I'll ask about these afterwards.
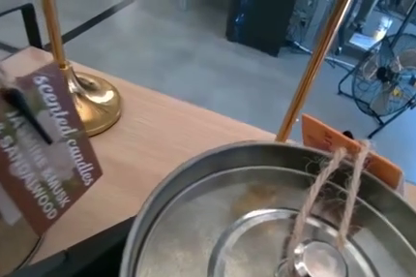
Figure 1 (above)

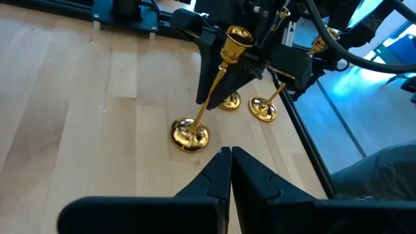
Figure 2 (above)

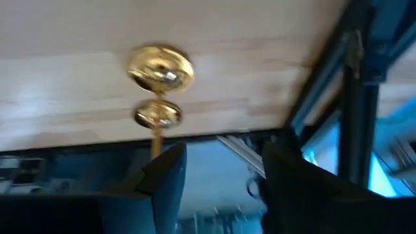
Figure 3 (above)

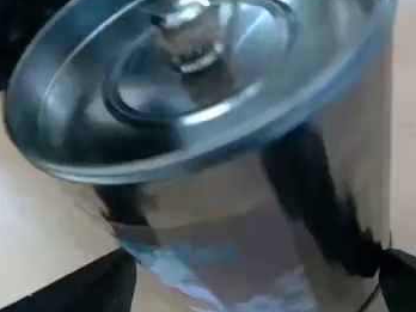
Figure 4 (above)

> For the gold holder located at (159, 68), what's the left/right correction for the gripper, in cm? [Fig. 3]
6.0 left
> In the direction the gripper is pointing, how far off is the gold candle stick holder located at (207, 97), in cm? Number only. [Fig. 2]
16.9
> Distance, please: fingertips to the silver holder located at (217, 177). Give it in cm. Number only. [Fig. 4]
5.9
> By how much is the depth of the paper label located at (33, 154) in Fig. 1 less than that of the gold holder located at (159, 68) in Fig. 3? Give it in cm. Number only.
11.8
